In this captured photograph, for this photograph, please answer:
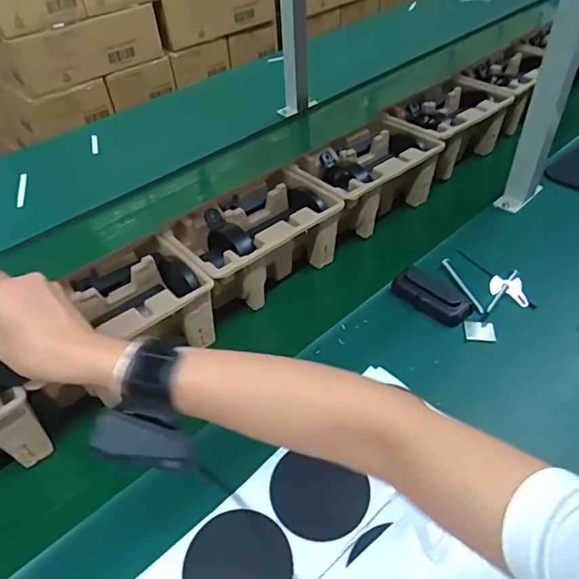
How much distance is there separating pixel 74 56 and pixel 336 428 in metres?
1.706

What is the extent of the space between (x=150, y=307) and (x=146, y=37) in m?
1.524

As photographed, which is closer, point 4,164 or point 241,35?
point 4,164

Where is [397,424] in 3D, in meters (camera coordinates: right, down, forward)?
(0.068, 0.085, 0.304)

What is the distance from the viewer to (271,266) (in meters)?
0.705

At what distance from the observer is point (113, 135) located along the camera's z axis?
1122mm

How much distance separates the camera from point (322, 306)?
0.787m

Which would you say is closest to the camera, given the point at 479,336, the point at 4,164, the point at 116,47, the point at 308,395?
the point at 308,395

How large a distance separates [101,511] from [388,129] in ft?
2.319

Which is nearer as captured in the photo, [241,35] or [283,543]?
[283,543]

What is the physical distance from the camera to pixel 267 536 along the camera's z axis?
1.456 feet

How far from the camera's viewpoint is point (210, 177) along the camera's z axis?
212.2 cm

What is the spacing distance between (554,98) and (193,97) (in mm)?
875

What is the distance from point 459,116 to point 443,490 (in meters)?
0.754

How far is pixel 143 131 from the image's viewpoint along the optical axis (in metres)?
1.135

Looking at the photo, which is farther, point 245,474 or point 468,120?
point 468,120

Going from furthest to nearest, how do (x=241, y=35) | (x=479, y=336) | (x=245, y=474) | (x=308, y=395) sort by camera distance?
(x=241, y=35), (x=479, y=336), (x=245, y=474), (x=308, y=395)

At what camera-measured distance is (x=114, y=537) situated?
0.475 meters

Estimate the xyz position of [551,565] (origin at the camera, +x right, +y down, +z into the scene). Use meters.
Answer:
(0.120, 0.127, 0.222)

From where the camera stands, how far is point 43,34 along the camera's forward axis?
151.6 centimetres

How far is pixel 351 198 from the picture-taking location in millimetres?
687

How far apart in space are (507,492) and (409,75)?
1.412 meters

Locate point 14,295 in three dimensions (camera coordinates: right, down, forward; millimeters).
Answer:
(-213, 5, 375)
